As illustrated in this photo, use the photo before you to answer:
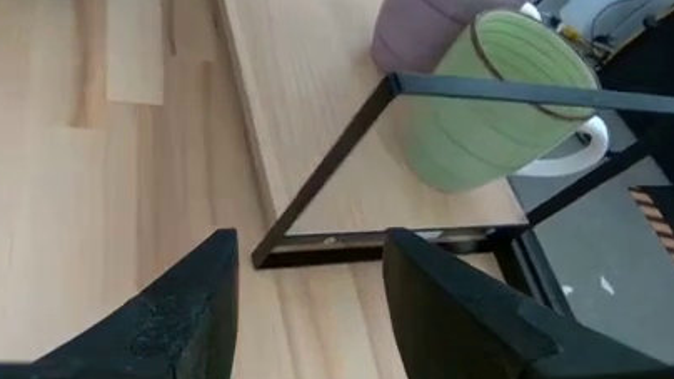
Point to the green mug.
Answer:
[496, 111]

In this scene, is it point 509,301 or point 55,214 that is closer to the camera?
point 509,301

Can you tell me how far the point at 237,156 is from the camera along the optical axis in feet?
1.27

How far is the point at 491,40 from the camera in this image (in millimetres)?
338

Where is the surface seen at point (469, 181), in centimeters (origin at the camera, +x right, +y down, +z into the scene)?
(8.6, -0.6, 37.3)

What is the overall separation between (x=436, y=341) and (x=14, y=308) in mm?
265

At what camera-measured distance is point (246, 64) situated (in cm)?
37.8

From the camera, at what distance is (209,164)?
0.37 meters

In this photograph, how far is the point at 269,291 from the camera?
1.128 ft

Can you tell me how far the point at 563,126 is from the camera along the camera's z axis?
30.9cm

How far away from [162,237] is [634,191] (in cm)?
219.3

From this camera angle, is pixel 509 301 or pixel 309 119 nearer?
pixel 509 301

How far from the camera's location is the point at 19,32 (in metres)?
0.36

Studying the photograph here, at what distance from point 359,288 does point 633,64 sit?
228.8cm

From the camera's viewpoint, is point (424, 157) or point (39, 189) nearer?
point (39, 189)

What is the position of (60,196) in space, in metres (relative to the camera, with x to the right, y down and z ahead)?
(-0.169, 0.004, 0.311)

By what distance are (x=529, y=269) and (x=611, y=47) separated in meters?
2.57

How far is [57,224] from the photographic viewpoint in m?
0.30
